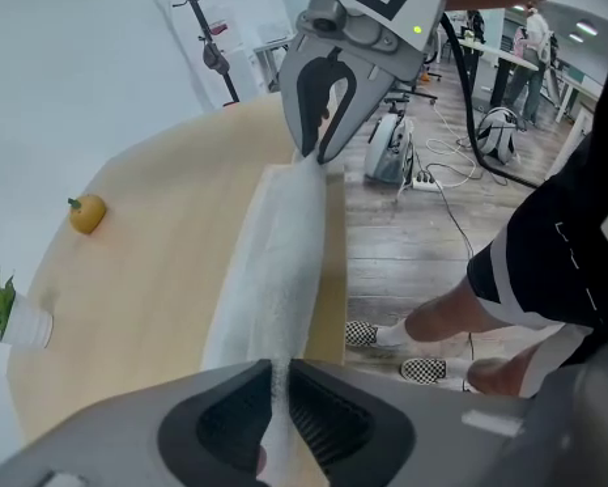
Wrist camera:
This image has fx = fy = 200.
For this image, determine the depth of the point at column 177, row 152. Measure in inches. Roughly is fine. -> 15 inches.
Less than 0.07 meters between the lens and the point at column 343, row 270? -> No.
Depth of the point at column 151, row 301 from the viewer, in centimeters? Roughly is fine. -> 18 centimeters.
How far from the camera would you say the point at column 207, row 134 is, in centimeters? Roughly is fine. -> 40 centimeters.
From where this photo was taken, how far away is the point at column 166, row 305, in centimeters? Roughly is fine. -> 17 centimeters.
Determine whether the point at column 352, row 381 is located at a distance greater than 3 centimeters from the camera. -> Yes.
